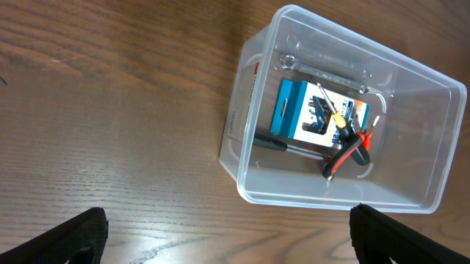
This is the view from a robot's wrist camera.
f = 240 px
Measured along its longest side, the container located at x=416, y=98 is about 316 millimetres.
